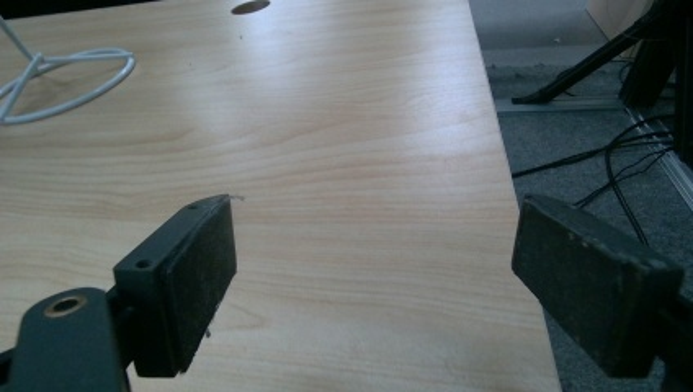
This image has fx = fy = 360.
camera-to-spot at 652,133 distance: 107 centimeters.
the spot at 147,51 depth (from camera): 37 centimeters.
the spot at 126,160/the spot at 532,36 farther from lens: The spot at 532,36.
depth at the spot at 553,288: 8 centimeters.
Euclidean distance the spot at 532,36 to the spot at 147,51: 180 centimeters.
